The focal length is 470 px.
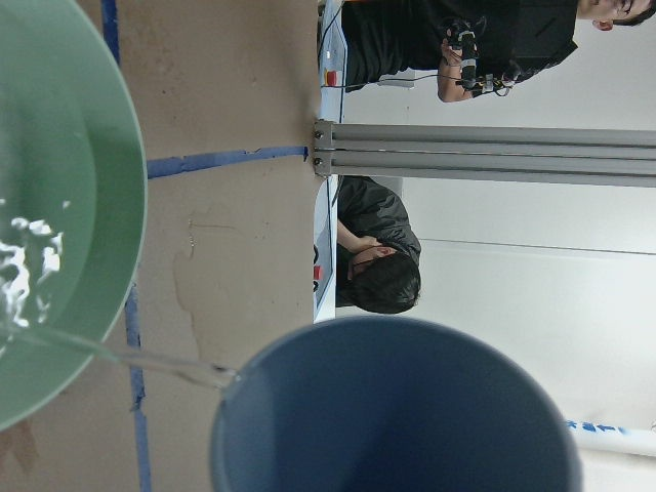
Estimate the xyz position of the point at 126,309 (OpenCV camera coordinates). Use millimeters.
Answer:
(-105, 33, 245)

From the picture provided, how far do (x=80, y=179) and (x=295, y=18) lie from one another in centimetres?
39.1

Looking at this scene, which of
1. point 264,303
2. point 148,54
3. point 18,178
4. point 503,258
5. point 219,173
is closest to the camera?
point 18,178

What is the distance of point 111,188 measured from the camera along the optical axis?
17.2 centimetres

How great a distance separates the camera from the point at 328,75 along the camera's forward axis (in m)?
0.94

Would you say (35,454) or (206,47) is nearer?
(35,454)

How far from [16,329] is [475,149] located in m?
0.50

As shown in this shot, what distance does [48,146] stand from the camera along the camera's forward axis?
0.537 ft

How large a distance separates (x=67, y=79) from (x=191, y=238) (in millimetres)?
160

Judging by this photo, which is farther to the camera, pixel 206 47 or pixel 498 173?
pixel 498 173

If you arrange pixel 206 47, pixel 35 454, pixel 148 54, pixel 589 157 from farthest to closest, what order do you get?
1. pixel 589 157
2. pixel 206 47
3. pixel 148 54
4. pixel 35 454

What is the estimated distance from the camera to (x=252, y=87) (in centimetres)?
39.3

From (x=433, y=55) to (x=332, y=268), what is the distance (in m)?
0.87

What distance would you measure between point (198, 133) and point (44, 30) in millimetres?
165

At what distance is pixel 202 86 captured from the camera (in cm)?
30.7

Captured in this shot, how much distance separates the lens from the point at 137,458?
10.40 inches

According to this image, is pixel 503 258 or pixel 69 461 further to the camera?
pixel 503 258

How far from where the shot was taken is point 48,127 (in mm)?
163

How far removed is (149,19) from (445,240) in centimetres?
240.8

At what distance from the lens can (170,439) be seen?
0.980 ft

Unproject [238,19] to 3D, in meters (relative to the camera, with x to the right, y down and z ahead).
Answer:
(-0.068, -0.168, 0.354)

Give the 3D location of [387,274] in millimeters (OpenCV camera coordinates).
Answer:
(179, 91, 1447)

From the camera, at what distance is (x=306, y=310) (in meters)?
0.63
